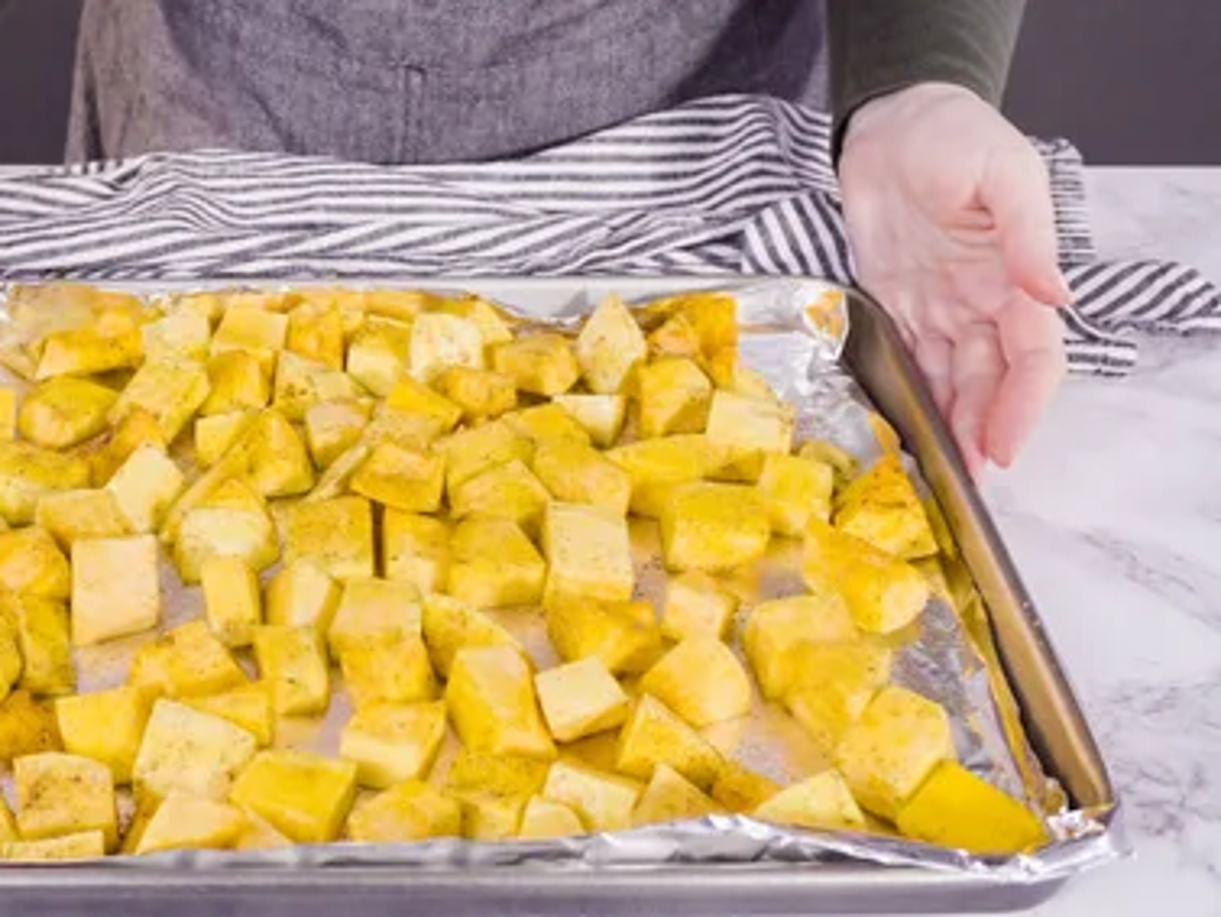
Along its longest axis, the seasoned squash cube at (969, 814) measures 4 centimeters.
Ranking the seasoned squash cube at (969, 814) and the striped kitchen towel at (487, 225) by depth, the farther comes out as the striped kitchen towel.
